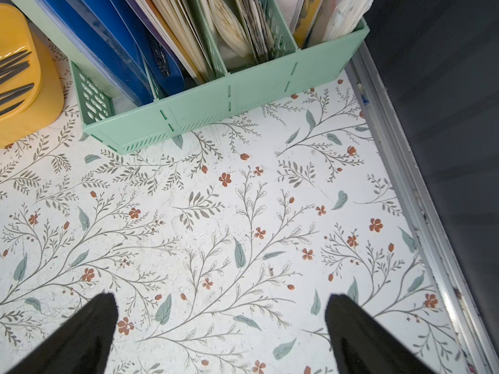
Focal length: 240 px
- Robot, is the green organiser at x=225, y=107 under 20 in from your finger tips?
- yes
